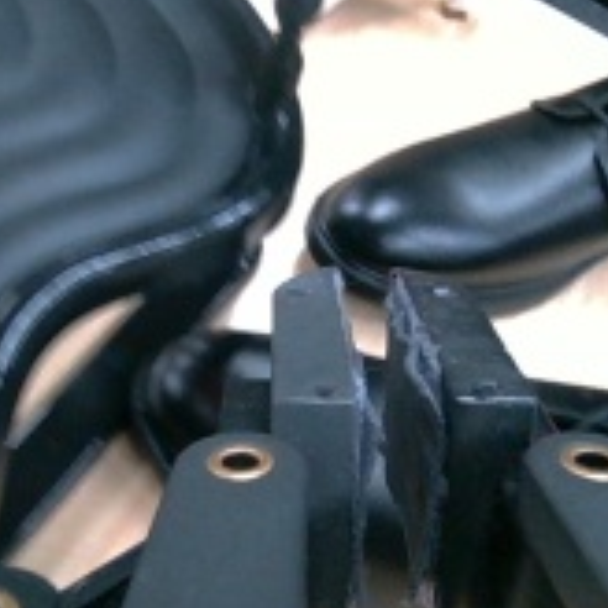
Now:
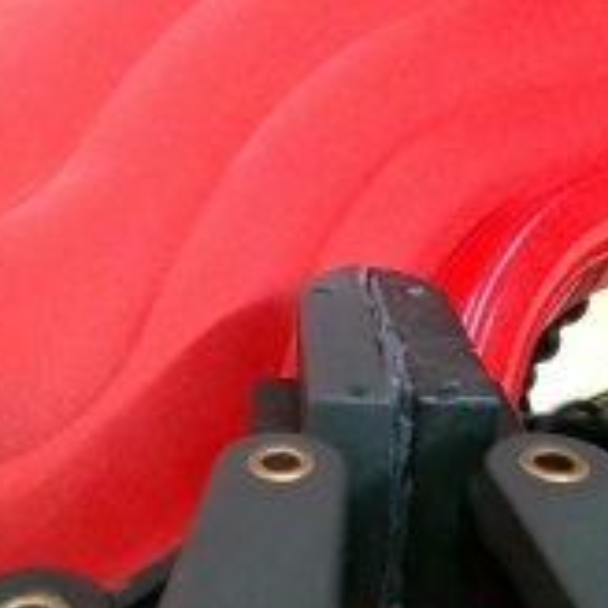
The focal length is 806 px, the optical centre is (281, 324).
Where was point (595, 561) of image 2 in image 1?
on the gripper
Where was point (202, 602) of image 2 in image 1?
on the gripper
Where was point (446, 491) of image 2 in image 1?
on the gripper
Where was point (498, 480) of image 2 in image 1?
on the gripper
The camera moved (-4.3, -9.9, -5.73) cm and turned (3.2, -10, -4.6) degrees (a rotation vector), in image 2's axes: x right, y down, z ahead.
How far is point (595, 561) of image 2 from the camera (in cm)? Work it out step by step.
Same point in image 1: it moves with the camera, so can't triangulate
Depth ≈ 6.4 cm
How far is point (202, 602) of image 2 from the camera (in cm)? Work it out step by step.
Same point in image 1: it moves with the camera, so can't triangulate
Depth ≈ 5.9 cm
